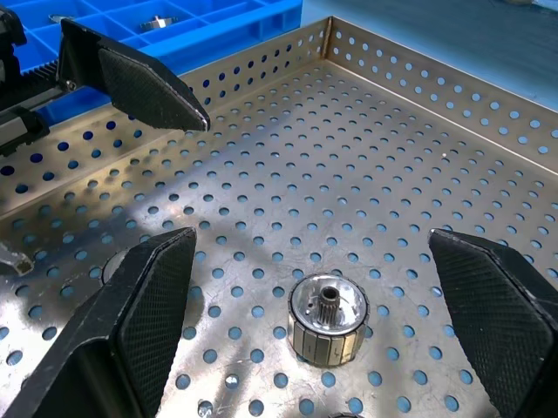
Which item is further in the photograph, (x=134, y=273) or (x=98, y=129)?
(x=98, y=129)

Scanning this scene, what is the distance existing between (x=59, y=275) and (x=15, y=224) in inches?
1.87

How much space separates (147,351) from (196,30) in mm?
230

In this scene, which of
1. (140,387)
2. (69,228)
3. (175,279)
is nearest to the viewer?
(140,387)

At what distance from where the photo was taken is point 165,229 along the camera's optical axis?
0.649ft

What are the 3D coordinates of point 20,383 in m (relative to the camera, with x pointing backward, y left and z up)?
(-0.141, 0.107, -0.072)

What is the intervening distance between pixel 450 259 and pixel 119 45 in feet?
0.46

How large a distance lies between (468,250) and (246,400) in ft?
0.37

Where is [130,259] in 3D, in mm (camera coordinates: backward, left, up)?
(-76, 32, -11)

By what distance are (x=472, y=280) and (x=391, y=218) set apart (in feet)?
0.45

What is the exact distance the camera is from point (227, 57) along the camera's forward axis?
0.818 feet

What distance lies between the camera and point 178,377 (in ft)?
0.49

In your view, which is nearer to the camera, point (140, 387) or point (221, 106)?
point (140, 387)

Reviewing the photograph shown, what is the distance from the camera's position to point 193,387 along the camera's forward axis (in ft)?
0.48

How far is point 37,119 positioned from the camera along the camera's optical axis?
0.14 meters

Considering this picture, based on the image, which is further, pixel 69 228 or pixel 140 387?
pixel 69 228

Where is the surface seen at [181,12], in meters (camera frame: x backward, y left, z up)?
(-0.302, 0.083, 0.178)

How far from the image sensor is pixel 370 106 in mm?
294

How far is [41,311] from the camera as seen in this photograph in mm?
162

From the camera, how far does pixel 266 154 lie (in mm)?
245

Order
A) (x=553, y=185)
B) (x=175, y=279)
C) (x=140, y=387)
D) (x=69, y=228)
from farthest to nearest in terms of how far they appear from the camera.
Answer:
1. (x=553, y=185)
2. (x=69, y=228)
3. (x=175, y=279)
4. (x=140, y=387)

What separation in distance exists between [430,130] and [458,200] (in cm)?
7.7

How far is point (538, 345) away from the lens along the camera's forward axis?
0.06 metres
